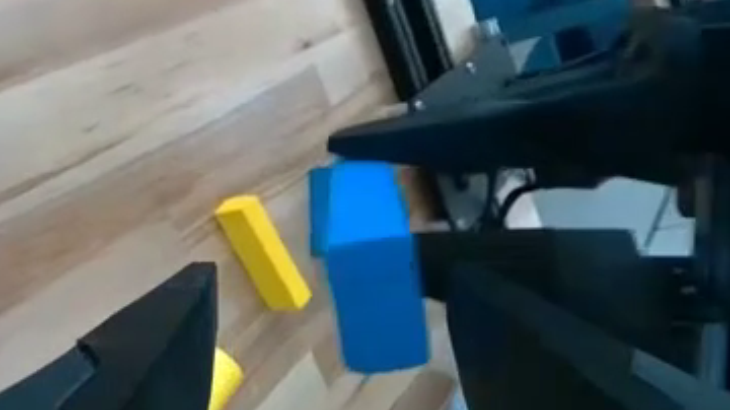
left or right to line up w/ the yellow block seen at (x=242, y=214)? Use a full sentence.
Aligning the TCP with the yellow block seen at (x=242, y=214) requires a shift to the left.
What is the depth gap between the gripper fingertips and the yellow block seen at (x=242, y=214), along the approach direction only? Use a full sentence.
Along where the gripper points, the separation between its tips and the yellow block seen at (x=242, y=214) is 25.2 cm.
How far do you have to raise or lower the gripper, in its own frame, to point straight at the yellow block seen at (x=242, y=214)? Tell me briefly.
Move 9.0 cm down.
